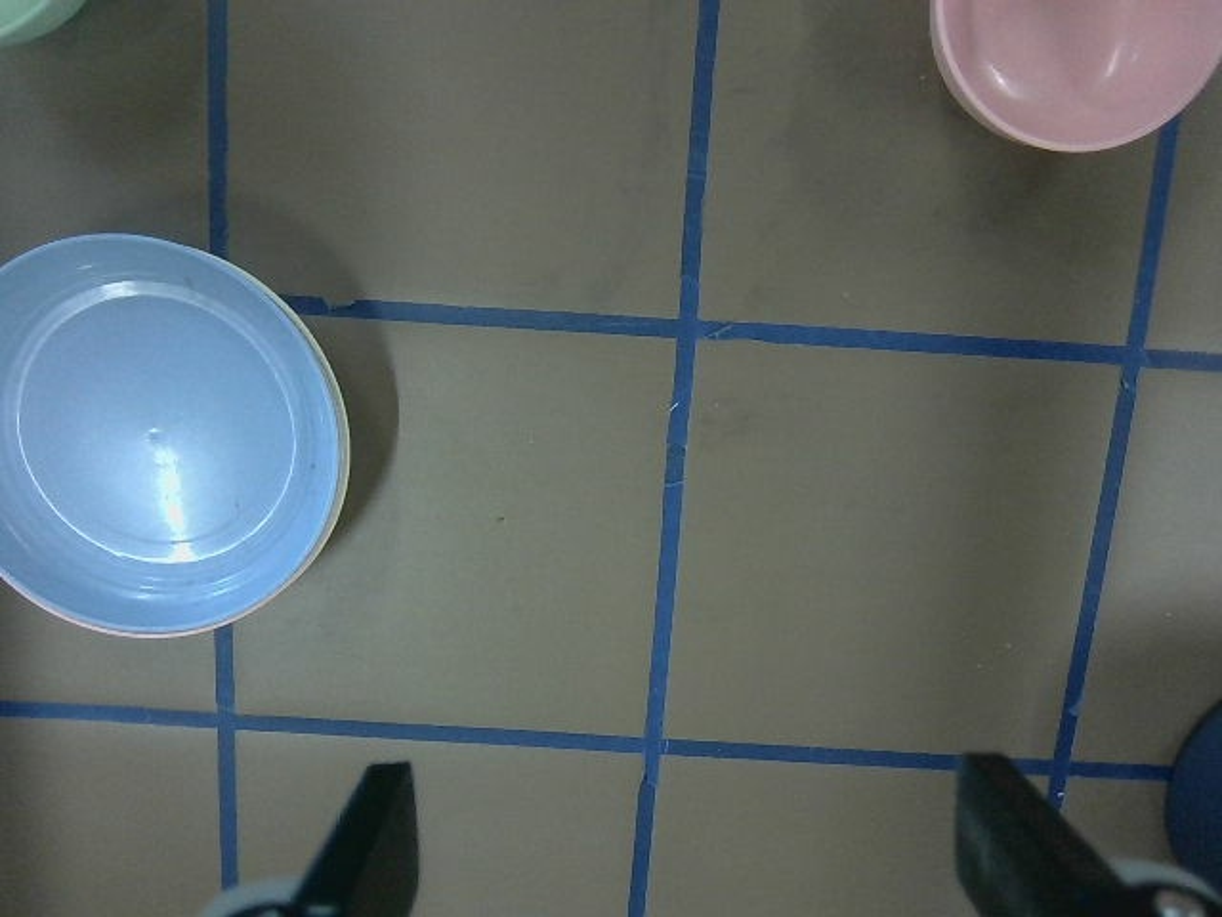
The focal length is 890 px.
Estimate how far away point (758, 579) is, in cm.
49.4
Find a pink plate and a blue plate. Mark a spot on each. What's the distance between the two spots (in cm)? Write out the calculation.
Pink plate: at (1062, 75), depth: about 43.7 cm
Blue plate: at (176, 428), depth: about 47.3 cm
Offset across the image: about 48.6 cm
Depth offset = 47.3 - 43.7 = 3.6 cm
Distance = sqrt(offset across the image^2 + depth offset^2) = sqrt(48.6^2 + 3.6^2) = 48.7 cm
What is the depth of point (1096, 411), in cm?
47.7
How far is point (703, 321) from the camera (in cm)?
46.9
